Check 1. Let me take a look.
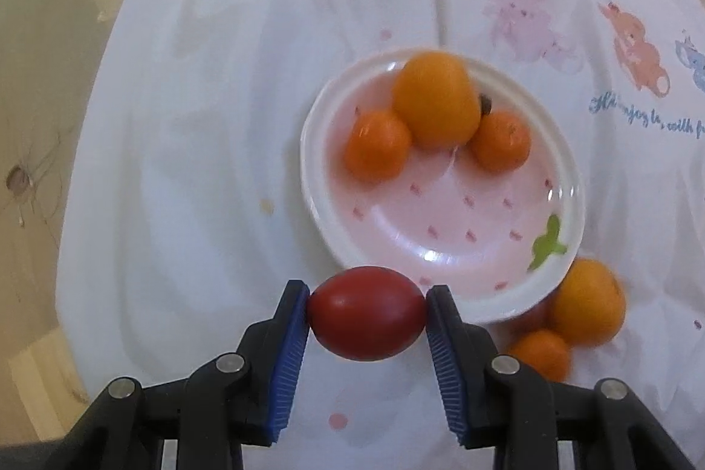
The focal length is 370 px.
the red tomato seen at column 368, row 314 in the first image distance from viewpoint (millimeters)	107
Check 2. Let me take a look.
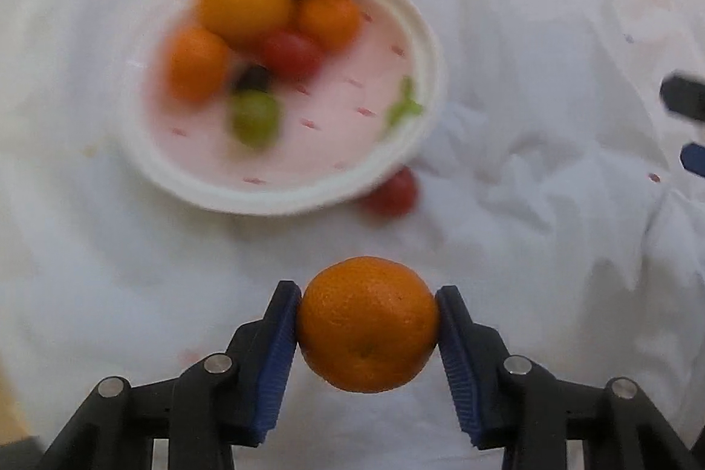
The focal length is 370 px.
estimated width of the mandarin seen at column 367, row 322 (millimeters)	41
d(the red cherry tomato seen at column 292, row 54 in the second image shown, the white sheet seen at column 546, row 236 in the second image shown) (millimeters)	182
